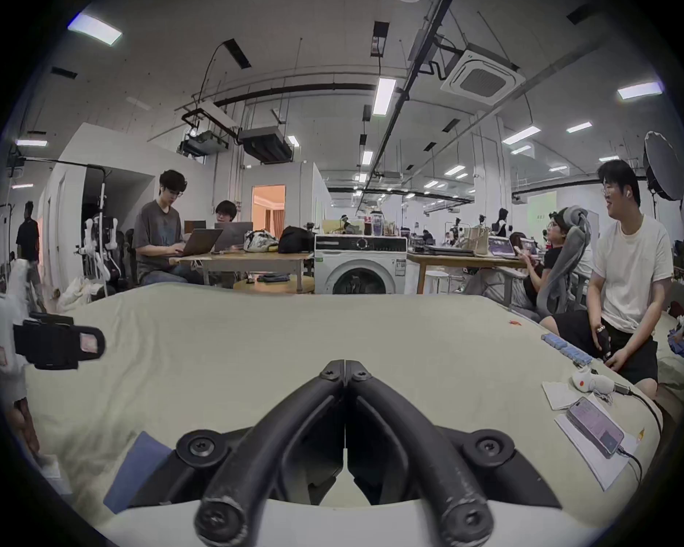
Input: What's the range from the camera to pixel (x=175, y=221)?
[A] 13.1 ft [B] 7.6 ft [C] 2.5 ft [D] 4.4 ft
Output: D
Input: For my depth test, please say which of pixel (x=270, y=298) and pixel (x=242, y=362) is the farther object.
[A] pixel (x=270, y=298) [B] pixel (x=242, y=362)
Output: A
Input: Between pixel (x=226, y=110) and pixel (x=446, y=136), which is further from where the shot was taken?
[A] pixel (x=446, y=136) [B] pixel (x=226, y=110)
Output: A
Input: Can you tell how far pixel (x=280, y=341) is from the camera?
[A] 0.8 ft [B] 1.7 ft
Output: B
